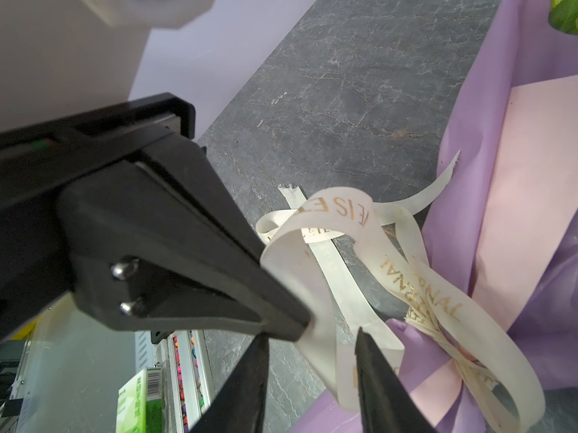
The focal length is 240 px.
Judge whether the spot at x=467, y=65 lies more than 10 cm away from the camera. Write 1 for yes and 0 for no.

1

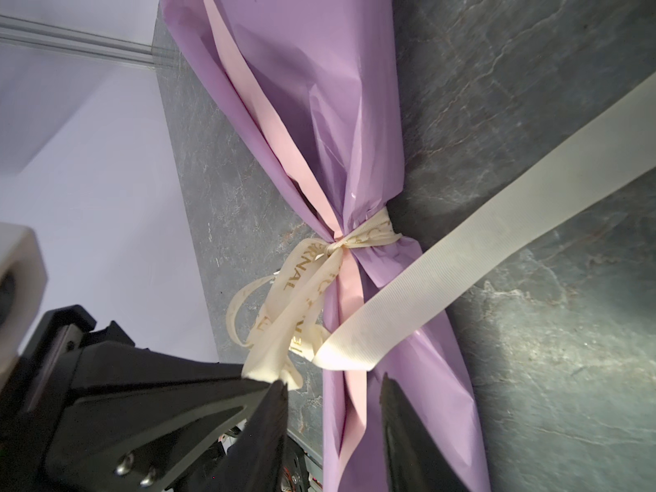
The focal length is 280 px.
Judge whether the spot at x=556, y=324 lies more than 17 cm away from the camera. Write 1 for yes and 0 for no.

0

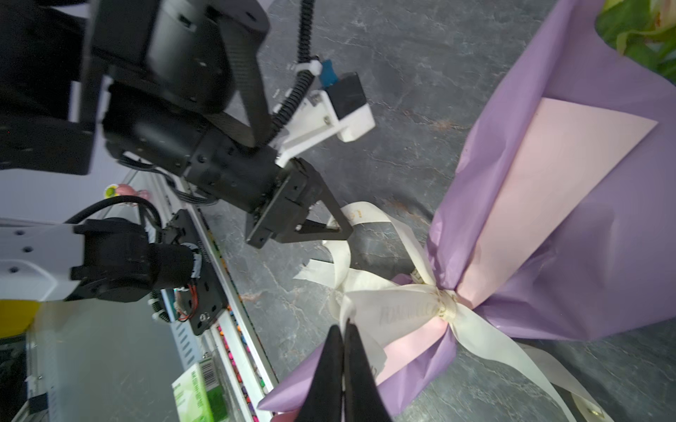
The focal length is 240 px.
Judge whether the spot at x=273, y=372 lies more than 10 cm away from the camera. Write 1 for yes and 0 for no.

1

